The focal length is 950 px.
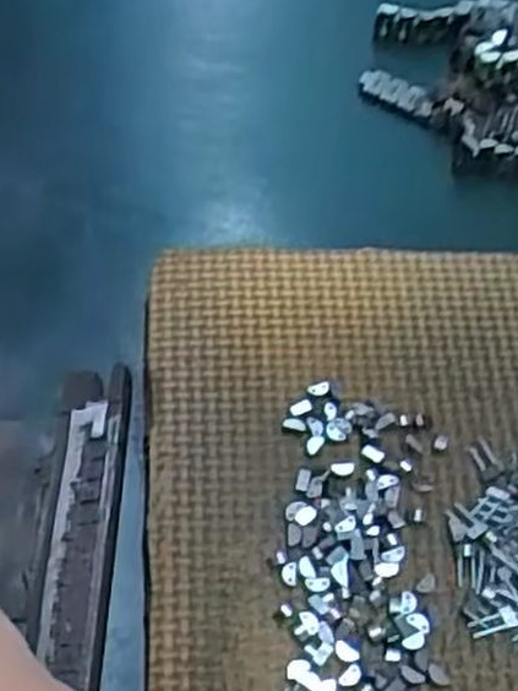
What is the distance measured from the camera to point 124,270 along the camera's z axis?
0.32 metres

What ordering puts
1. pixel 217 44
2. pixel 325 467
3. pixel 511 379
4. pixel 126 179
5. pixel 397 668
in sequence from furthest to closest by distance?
pixel 217 44 > pixel 126 179 > pixel 511 379 > pixel 325 467 > pixel 397 668

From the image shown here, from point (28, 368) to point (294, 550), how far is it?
103mm

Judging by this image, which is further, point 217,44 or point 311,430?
point 217,44

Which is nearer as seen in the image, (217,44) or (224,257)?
(224,257)

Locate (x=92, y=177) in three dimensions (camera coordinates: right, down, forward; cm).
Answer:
(-5.9, -5.7, 34.2)

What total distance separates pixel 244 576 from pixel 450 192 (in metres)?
0.17

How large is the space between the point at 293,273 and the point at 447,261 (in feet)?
0.17

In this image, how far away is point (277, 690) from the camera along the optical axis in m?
0.23

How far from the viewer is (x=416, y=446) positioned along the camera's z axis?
275 millimetres

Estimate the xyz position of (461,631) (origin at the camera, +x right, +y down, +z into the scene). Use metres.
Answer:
(0.053, 0.075, 0.244)

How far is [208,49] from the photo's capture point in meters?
0.39

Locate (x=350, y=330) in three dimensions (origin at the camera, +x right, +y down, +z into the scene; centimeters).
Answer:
(2.8, -0.3, 30.1)

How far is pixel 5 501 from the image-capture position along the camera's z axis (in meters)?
0.26

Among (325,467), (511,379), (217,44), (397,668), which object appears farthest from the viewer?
(217,44)

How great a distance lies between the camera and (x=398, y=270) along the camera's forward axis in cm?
31.6

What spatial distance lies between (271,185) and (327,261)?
0.05 m

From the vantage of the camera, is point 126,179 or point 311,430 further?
point 126,179

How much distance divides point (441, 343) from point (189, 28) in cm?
17.6

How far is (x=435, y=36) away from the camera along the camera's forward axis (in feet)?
1.28

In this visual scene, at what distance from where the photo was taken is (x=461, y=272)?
31.9cm

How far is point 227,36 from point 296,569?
231mm

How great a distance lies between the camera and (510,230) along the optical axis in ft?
1.17
